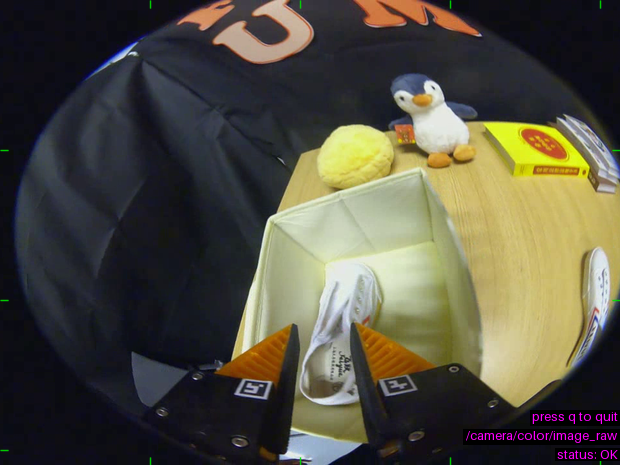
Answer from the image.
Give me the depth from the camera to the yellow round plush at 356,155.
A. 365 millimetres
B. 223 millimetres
A
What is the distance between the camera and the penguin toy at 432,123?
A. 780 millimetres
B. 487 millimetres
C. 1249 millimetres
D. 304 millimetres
D
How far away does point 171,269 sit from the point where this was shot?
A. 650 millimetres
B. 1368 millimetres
A
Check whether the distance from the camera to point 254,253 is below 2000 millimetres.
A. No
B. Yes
B
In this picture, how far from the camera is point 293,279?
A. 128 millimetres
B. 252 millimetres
B
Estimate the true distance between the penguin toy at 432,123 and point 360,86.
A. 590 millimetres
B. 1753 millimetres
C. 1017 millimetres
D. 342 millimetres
D
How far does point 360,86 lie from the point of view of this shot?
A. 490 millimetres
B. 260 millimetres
A
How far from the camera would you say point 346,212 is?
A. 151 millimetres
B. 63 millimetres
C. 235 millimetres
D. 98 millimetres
C
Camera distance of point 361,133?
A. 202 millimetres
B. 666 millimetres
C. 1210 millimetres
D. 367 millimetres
D
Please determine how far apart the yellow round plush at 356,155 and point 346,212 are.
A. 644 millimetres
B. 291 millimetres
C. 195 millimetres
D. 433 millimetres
C
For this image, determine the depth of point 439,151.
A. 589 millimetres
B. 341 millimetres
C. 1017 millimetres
B
